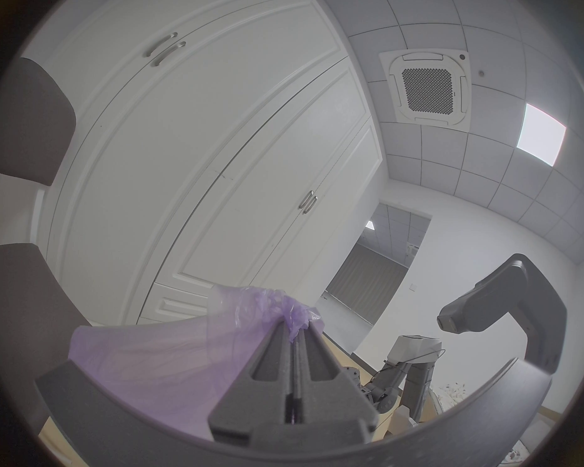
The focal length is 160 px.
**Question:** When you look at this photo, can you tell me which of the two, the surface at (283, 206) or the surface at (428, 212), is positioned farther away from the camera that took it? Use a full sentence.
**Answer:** Ranking the surface at (283, 206) and the surface at (428, 212) by depth, the farther comes out as the surface at (428, 212).

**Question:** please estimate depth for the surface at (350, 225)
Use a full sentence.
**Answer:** The depth at the surface at (350, 225) is 2.26 m.

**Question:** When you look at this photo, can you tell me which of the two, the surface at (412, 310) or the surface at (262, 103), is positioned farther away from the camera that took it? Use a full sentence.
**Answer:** Comparing the surface at (262, 103) and the surface at (412, 310), the more distant object is the surface at (412, 310).

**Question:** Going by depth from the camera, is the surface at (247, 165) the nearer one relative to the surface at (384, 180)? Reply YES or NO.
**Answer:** YES.

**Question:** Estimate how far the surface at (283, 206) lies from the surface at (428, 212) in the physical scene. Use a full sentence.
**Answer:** Between the surface at (428, 212) and the surface at (283, 206), the distance is 2.54 m.

